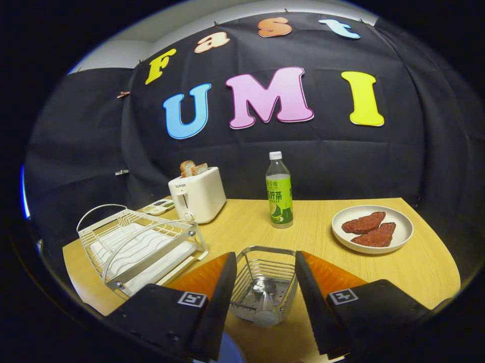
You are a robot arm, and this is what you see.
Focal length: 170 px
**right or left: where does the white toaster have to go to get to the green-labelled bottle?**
right

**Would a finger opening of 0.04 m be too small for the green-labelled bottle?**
yes

